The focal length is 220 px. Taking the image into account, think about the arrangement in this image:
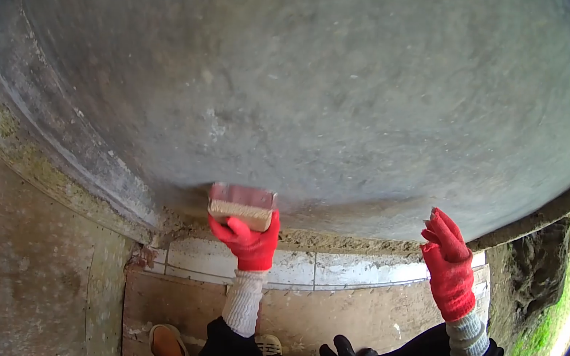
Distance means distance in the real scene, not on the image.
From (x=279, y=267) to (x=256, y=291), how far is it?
18.7 centimetres

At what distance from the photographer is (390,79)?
0.126 metres

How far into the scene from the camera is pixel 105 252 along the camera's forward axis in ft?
1.186

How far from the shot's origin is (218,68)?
0.133 metres

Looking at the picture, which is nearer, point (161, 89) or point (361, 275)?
point (161, 89)

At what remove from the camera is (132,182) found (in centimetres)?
33.4

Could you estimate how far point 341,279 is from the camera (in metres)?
0.556

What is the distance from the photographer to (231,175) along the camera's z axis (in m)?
0.281

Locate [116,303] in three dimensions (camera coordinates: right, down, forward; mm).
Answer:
(-423, 328, 379)

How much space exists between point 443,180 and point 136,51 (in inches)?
13.63

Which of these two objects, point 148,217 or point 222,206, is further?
point 148,217

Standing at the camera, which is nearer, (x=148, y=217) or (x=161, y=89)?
(x=161, y=89)

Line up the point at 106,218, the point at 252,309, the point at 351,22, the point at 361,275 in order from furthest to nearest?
1. the point at 361,275
2. the point at 252,309
3. the point at 106,218
4. the point at 351,22

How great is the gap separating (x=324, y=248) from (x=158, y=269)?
44.8 cm

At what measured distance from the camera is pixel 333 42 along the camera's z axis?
11.1cm

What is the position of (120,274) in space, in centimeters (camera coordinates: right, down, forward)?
(-41.7, 25.5, 42.1)

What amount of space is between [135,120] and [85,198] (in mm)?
162

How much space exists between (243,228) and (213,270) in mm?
277

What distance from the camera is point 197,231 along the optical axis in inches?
21.21

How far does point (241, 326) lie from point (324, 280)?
0.977 ft

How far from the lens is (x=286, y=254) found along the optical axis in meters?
0.567

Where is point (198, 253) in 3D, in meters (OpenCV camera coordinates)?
(-0.224, 0.201, 0.531)

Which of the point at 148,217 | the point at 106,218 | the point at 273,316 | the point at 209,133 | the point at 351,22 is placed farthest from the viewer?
the point at 273,316
